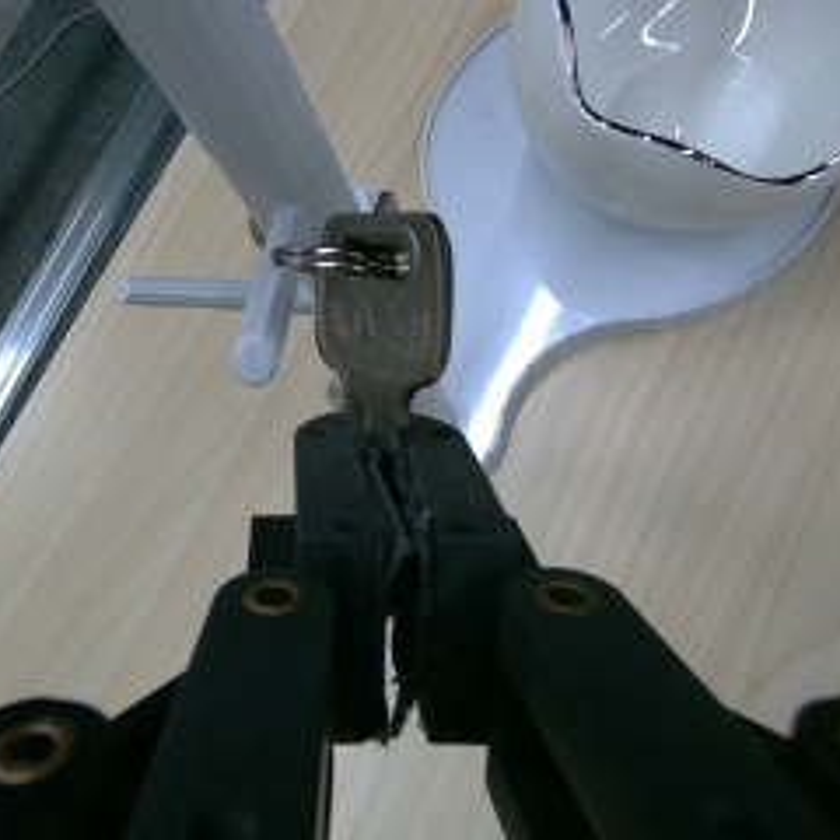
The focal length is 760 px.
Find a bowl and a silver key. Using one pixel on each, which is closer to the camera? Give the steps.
Bowl: pixel (705, 110), depth: about 31.0 cm
Silver key: pixel (379, 306), depth: about 10.8 cm
Depths: 10.8 < 31.0
Closer to the camera: silver key
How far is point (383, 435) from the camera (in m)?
0.113
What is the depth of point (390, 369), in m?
0.110
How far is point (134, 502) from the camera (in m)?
0.359
